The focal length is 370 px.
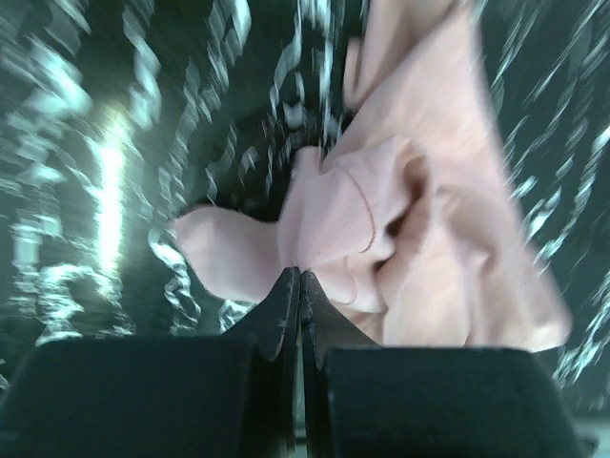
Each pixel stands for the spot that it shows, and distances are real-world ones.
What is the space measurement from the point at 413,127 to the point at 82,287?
0.289m

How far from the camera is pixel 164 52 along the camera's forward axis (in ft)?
0.834

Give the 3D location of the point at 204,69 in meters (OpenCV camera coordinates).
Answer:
(-0.073, -0.117, 0.264)

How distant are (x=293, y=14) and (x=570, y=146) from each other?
299mm

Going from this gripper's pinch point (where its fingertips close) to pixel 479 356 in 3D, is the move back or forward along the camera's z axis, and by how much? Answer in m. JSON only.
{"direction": "back", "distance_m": 0.115}

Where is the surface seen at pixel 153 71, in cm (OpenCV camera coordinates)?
(-10.6, -11.2, 25.6)

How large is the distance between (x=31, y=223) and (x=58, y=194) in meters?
0.030

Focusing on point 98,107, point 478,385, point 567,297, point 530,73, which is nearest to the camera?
point 478,385

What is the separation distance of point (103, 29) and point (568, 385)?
2.156 feet

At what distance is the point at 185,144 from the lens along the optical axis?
0.278 meters

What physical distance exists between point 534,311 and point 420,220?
0.126 meters

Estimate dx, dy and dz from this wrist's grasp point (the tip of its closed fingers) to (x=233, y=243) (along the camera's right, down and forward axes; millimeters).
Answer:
(-54, -11, 132)

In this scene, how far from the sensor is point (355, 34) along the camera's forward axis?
0.281m

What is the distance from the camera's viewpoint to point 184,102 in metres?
0.268

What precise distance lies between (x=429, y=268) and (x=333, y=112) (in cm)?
14.3

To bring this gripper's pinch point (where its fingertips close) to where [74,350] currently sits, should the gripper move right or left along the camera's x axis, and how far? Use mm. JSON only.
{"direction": "left", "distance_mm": 20}

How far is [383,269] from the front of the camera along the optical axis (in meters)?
0.266

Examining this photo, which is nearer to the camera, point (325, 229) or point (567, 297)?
point (325, 229)

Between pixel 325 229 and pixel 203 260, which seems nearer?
pixel 325 229

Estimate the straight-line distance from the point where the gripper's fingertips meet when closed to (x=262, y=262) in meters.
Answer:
0.128

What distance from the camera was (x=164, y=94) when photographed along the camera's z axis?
263 mm

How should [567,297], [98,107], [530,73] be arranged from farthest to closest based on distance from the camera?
[567,297] → [530,73] → [98,107]

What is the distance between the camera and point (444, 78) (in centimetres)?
27.7

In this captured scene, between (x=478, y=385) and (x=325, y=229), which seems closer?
(x=478, y=385)

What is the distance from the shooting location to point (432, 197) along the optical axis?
264 millimetres

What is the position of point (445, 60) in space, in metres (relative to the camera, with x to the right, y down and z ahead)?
(0.104, -0.128, 0.274)

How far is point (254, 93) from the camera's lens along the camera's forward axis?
0.278 metres
